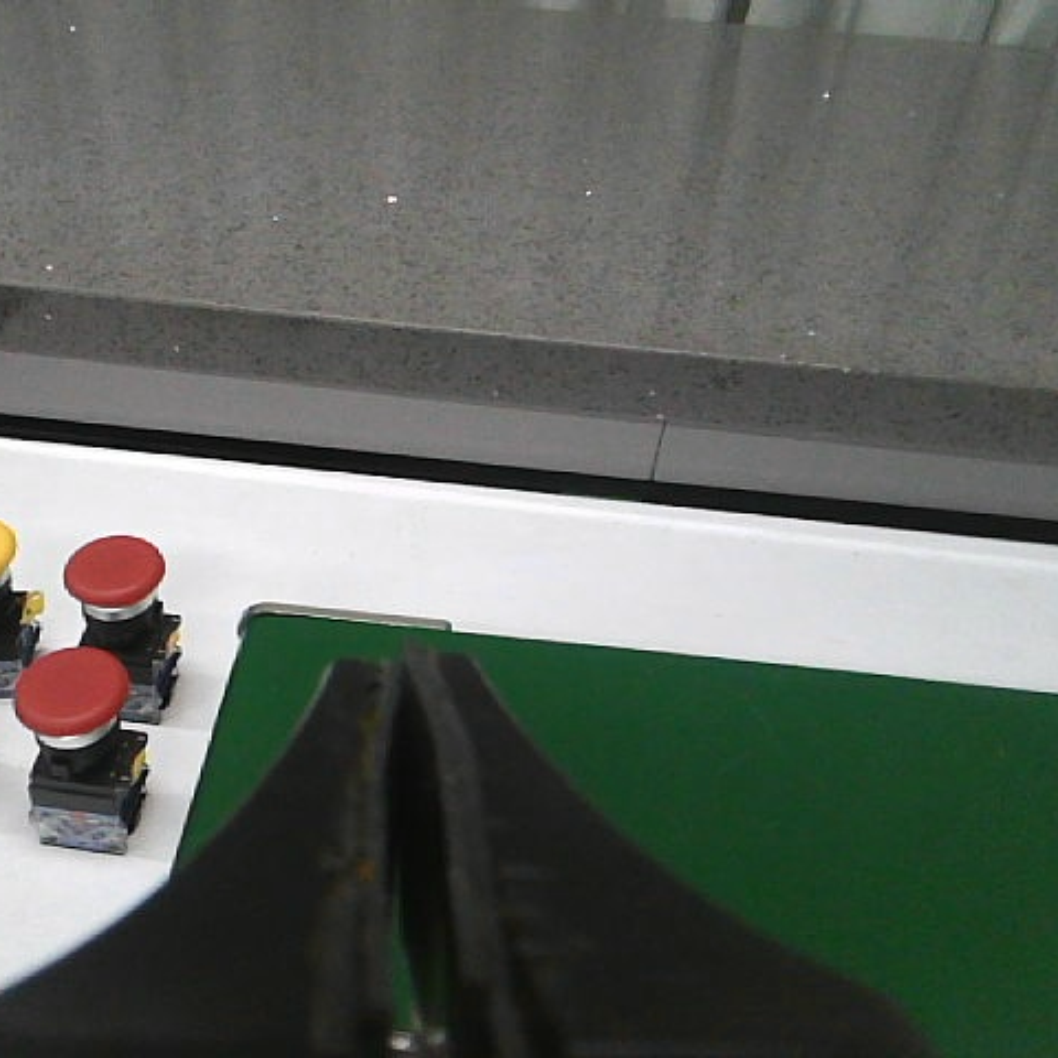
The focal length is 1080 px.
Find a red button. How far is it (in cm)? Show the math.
Location: (71, 693)
Endpoints: (16, 693), (126, 693)
Span in the image = 126 - 16 = 110 px
True span ≈ 3.6 cm
Depth = focal length * true span / span in the image = 1080 * 3.6 / 110 = 35.3 cm
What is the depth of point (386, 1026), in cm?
6.9
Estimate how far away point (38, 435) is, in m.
0.62
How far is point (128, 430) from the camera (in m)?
0.61
